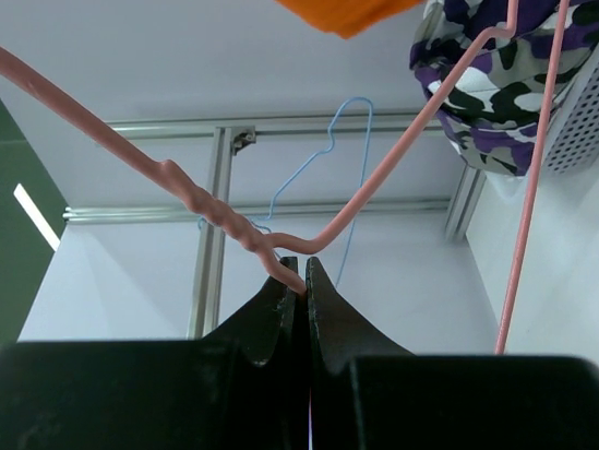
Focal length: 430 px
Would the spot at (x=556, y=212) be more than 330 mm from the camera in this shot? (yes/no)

Yes

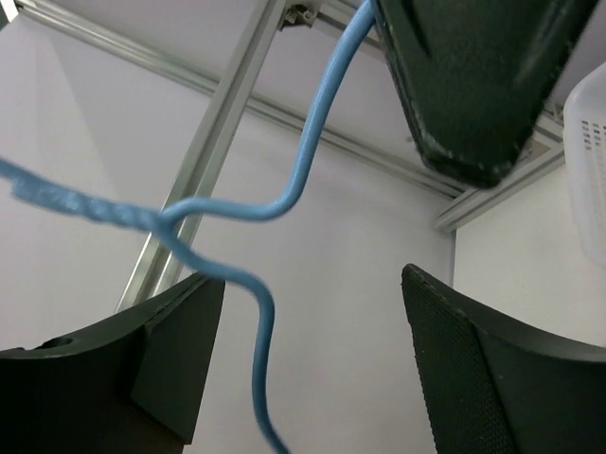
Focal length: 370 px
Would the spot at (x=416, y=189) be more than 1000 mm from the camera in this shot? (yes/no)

No

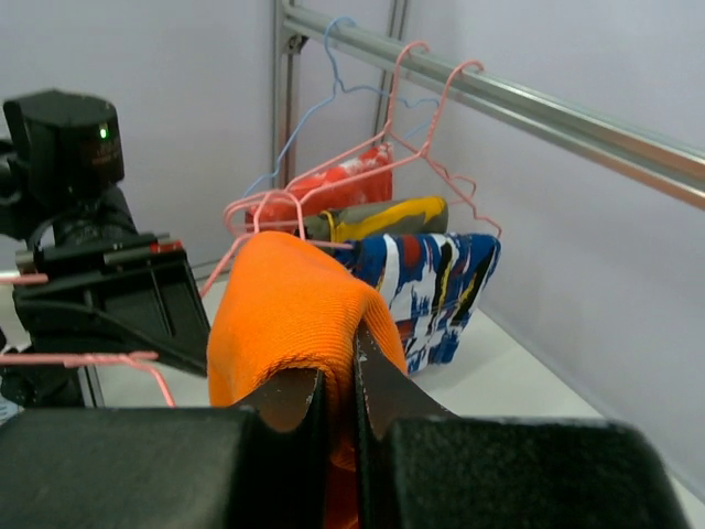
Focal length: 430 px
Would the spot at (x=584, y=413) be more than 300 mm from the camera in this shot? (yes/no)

Yes

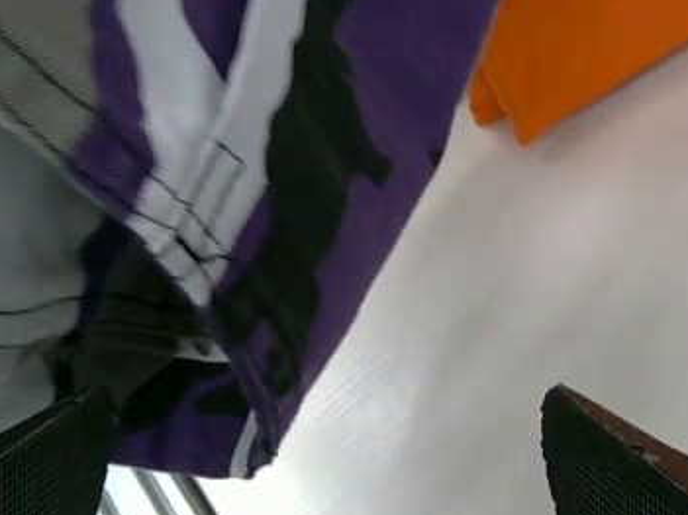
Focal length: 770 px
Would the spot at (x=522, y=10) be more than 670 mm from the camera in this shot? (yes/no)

No

